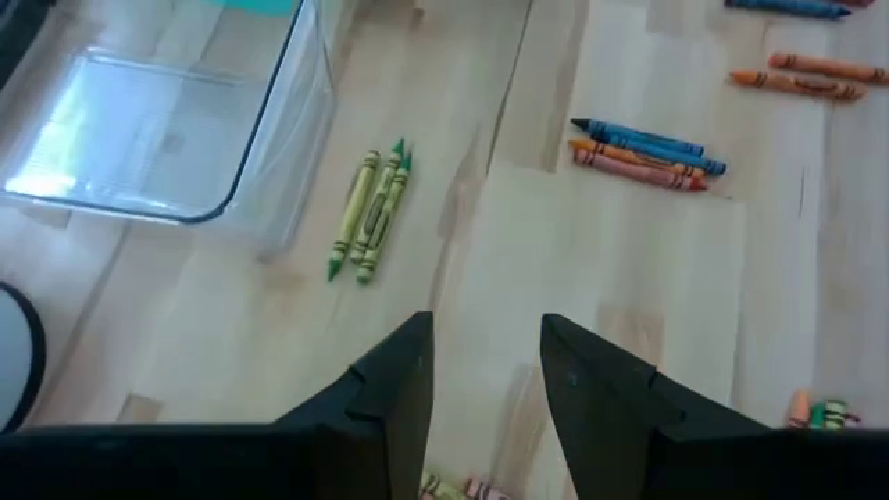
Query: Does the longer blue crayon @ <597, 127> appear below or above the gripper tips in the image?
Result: Above
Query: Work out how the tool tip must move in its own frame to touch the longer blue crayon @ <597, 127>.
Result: 3.6 in right, then 1.3 in up, then 8.9 in forward
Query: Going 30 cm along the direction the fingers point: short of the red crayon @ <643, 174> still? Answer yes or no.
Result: No
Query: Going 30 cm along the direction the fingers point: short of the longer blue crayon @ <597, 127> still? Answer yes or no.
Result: No
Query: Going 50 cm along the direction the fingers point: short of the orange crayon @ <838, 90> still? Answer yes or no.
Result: No
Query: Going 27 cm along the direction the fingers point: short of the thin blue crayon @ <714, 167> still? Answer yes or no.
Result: No
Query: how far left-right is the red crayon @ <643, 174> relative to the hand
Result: 4.7 in right
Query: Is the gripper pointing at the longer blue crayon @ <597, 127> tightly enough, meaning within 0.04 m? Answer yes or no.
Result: No
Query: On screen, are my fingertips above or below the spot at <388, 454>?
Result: Above
